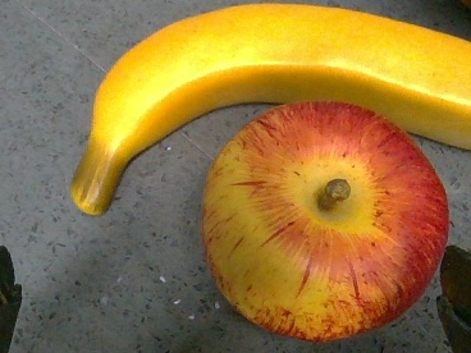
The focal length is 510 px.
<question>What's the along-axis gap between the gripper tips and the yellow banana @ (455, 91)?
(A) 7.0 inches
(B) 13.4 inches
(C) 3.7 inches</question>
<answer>C</answer>
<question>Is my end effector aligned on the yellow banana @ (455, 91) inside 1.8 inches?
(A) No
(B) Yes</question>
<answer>A</answer>
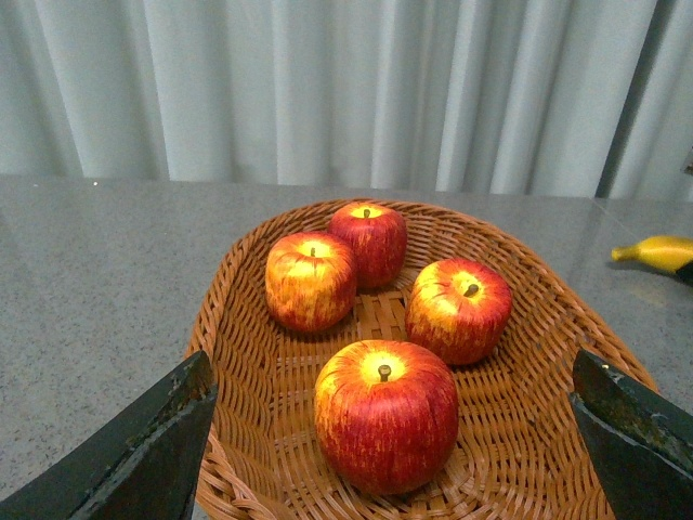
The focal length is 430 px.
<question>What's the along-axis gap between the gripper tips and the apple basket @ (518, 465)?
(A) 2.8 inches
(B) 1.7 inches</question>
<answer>A</answer>
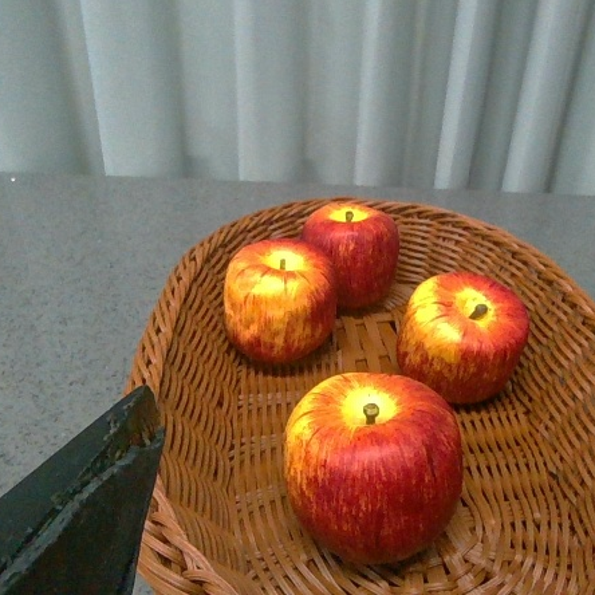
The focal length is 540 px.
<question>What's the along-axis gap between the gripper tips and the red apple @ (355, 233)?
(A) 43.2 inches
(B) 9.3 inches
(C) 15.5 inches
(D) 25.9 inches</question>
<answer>B</answer>
